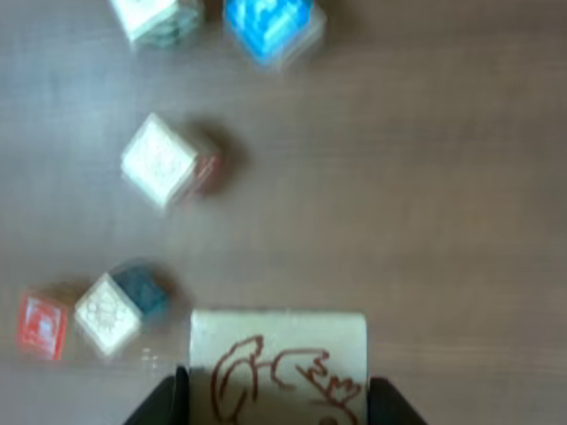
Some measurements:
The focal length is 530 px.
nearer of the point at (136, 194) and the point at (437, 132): The point at (437, 132)
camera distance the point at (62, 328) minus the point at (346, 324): 0.19 metres
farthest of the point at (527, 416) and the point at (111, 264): The point at (111, 264)
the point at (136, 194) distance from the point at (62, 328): 0.08 metres
